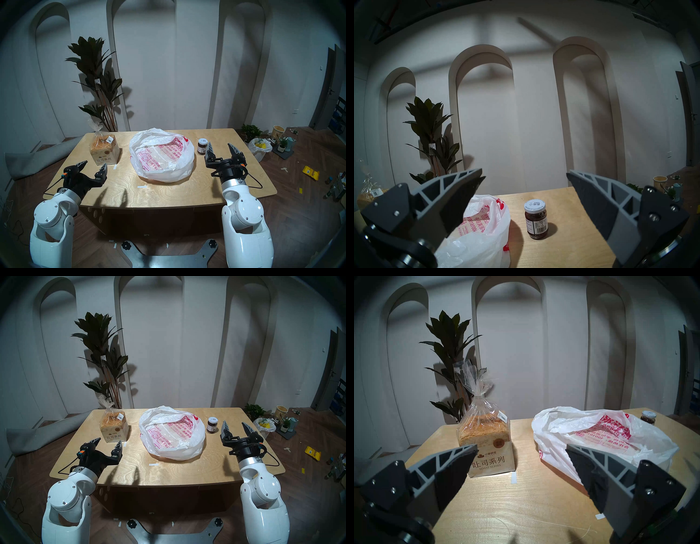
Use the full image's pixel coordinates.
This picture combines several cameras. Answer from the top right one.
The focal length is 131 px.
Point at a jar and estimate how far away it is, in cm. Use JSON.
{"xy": [536, 219], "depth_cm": 30.7}
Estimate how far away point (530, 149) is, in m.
1.513
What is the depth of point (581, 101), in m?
1.723
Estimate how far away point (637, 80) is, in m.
1.539
